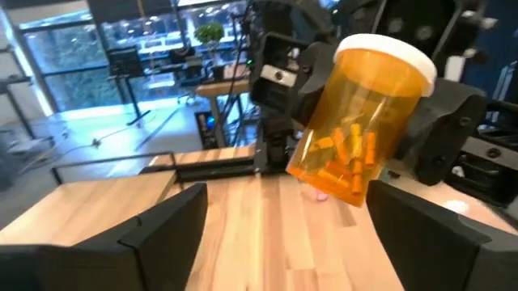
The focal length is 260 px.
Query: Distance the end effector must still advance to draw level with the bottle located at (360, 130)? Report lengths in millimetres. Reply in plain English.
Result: The approach depth from the fingertips to the bottle located at (360, 130) is about 6 millimetres.
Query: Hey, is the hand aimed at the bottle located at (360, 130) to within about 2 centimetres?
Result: no
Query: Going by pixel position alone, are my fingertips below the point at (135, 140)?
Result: Yes.
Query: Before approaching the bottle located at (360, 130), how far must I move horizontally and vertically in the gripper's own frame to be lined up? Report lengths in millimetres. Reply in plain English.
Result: In gripper coordinates, pointing the fingers straight at the bottle located at (360, 130) calls for a shift of 30 millimetres to the right and 26 millimetres up.
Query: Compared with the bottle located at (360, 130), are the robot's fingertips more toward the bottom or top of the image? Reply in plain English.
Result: The robot's fingertips are closer to the bottom edge than the bottle located at (360, 130).
